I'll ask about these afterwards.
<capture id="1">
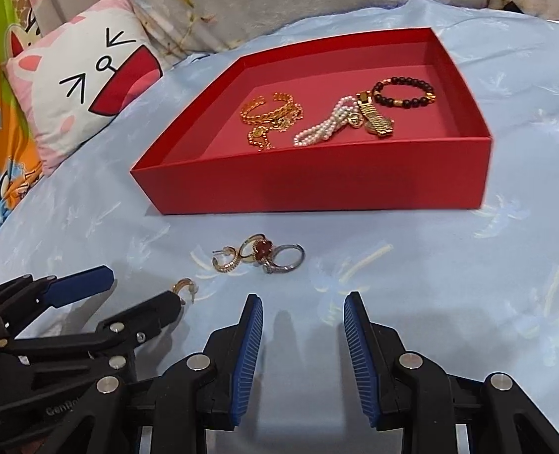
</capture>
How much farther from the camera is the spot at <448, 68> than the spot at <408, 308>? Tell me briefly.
Around 2.8 inches deeper.
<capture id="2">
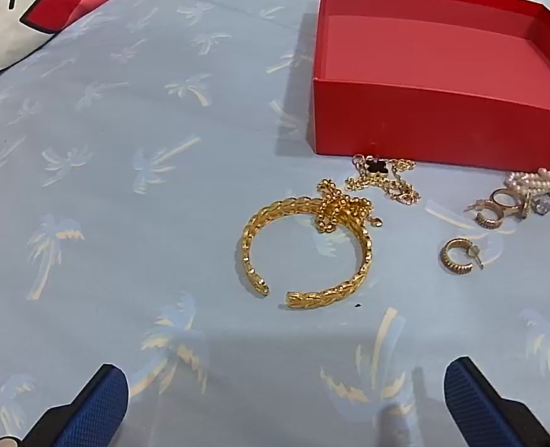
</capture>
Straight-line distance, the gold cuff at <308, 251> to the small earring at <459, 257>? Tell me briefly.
Just about 2.8 inches.
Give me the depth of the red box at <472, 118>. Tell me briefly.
About 7.2 inches from the camera.
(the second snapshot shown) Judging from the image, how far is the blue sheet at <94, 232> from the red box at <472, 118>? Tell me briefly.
8.3 inches or so.
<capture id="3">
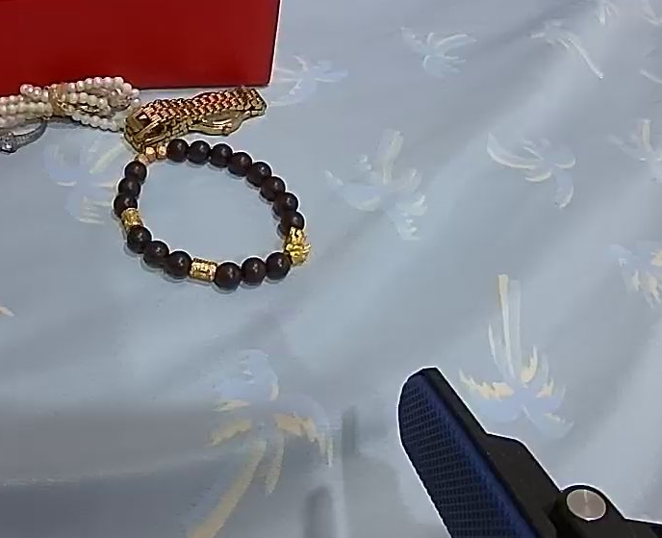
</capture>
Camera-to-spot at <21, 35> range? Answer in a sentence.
That's 7.5 inches.
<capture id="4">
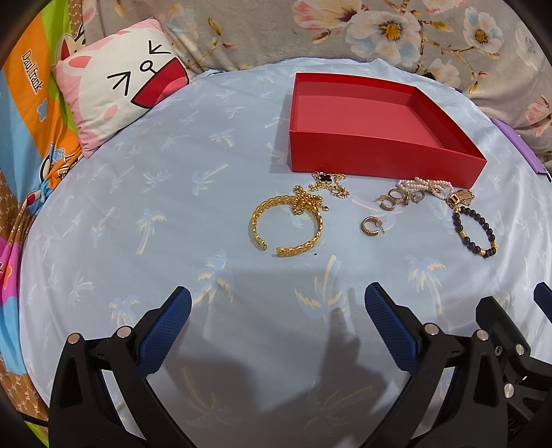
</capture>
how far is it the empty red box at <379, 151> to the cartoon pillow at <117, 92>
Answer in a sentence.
The distance is about 21.4 inches.
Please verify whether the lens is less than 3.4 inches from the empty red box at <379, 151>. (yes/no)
No.
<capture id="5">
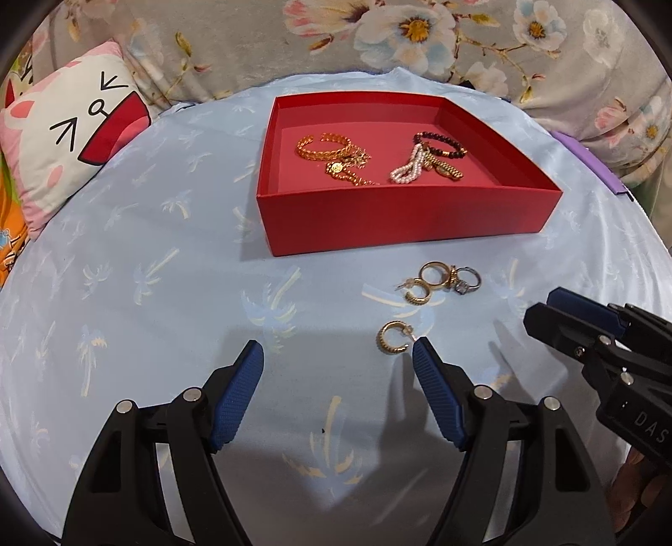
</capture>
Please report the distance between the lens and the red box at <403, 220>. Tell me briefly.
6.2 inches from the camera.
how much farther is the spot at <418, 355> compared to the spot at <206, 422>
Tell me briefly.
Just about 1.8 inches.
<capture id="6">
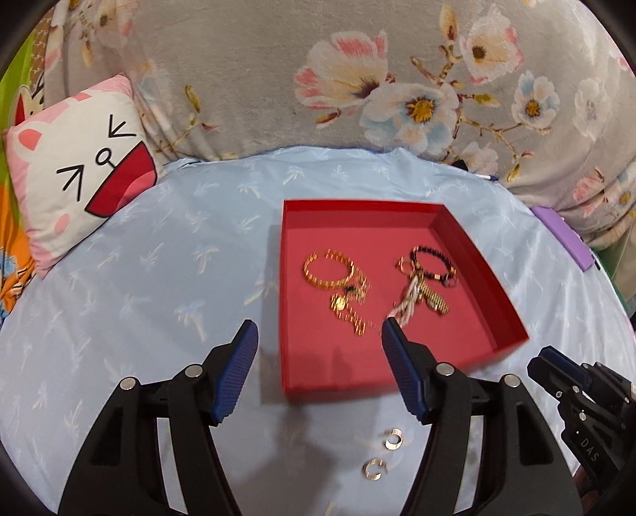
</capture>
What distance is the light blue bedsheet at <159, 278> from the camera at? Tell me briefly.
Roughly 10.4 inches.
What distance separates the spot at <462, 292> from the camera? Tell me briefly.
Roughly 10.8 inches.
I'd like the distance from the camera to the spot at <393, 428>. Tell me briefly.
About 6.4 inches from the camera.
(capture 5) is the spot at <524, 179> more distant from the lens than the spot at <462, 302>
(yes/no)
Yes.
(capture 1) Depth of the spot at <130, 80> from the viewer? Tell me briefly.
21.4 inches or so.
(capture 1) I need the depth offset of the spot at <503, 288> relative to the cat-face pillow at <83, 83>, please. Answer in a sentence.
Depth difference is -14.7 inches.
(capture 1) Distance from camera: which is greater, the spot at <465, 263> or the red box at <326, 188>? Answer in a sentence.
The red box at <326, 188> is farther.
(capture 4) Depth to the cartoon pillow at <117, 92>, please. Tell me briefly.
12.5 inches from the camera.
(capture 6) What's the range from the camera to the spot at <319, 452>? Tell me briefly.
5.8 inches or so.
